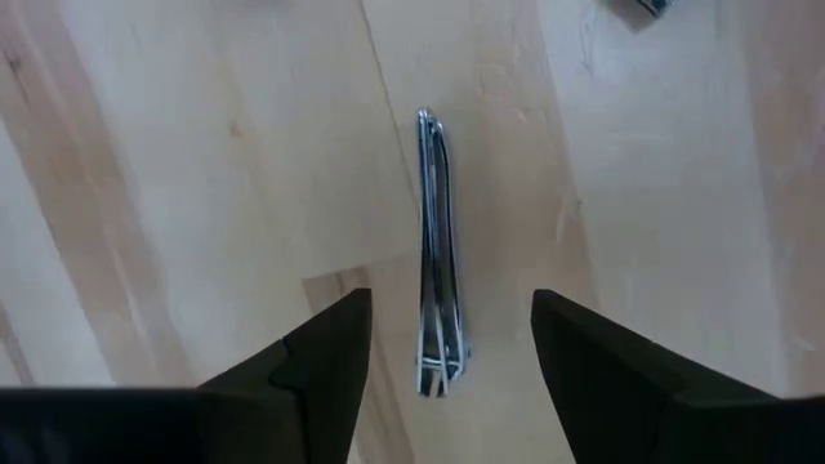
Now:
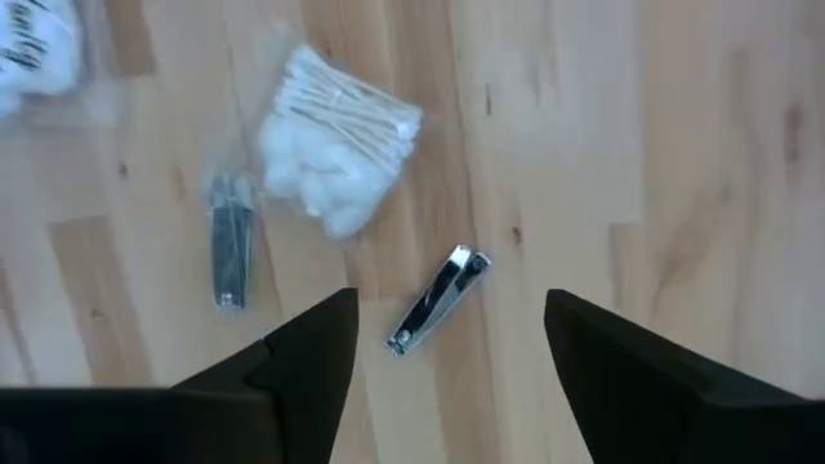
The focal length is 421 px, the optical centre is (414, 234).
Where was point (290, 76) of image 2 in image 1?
out of view
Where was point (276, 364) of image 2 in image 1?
on the gripper
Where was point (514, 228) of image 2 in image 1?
out of view
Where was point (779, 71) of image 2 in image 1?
out of view
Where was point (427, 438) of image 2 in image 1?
[735, 242]
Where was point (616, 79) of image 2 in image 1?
out of view
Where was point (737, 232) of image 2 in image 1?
out of view
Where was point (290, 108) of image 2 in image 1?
out of view
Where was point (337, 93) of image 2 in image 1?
out of view
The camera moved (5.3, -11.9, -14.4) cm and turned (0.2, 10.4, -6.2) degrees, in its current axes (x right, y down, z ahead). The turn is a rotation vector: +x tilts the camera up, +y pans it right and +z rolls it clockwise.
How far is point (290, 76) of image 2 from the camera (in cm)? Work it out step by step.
In image 1: out of view, so can't triangulate
Estimated depth ≈ 21.6 cm
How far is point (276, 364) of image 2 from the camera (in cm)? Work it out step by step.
In image 1: it moves with the camera, so can't triangulate
Estimated depth ≈ 6.6 cm
